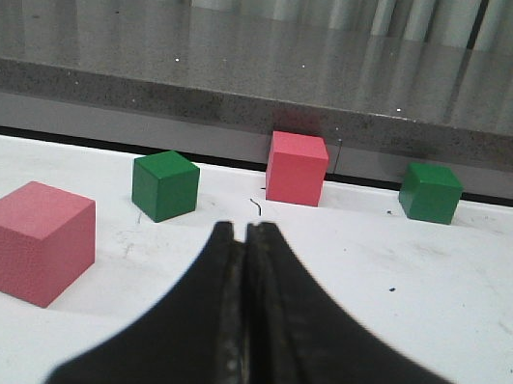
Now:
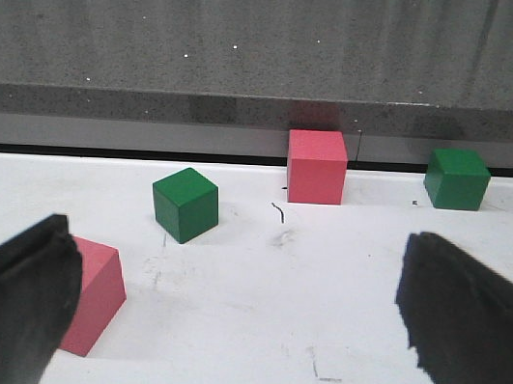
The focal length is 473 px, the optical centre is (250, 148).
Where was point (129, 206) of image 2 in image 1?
[105, 187]
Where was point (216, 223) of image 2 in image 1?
[194, 209]
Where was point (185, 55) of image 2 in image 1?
[176, 59]
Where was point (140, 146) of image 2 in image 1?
[121, 137]
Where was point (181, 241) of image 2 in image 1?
[156, 220]
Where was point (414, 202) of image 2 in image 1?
[389, 211]
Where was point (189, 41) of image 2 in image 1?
[181, 51]
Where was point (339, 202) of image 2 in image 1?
[316, 203]
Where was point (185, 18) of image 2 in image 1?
[178, 36]
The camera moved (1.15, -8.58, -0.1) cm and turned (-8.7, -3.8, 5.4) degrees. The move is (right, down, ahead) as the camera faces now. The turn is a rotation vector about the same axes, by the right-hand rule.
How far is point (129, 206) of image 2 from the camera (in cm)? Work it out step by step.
Match in image 1: (105, 187)
Lens distortion: small
Without the rotation = (105, 187) rotated by (8.7, 3.8, -5.4) degrees = (140, 127)
Shift in y = 127 − 206 = -79 px
Pixels from centre = 127 − 148 = -21 px
Depth = (focal length × move down − pixels from centre × move ahead) ÷ shift = (473 × (-8.58) − (-21) × (-0.1)) ÷ (-79) = (-4058.34 − 2.1) ÷ (-79) = -4060.44 ÷ (-79) = 51.4 cm
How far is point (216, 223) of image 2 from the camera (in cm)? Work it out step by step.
Match in image 1: (194, 209)
Lens distortion: small
Without the rotation = (194, 209) rotated by (8.7, 3.8, -5.4) degrees = (228, 140)
Shift in y = 140 − 223 = -83 px
Pixels from centre = 140 − 148 = -8 px
Depth = (focal length × move down − pixels from centre × move ahead) ÷ shift = (473 × (-8.58) − (-8) × (-0.1)) ÷ (-83) = (-4058.34 − 0.8) ÷ (-83) = -4059.14 ÷ (-83) = 48.9 cm
